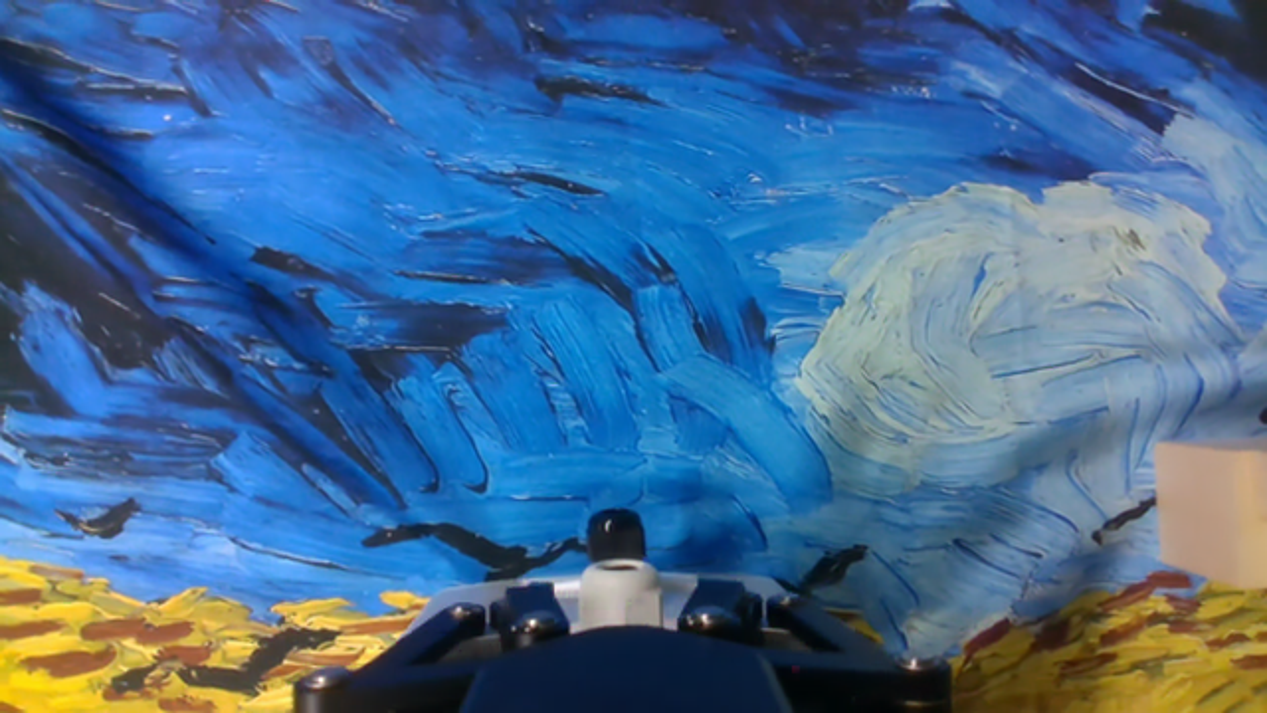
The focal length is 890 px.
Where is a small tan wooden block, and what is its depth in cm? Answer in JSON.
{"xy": [1212, 474], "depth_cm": 41.0}
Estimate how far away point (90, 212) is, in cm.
40.6
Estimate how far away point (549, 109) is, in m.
0.44
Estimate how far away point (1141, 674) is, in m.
0.44
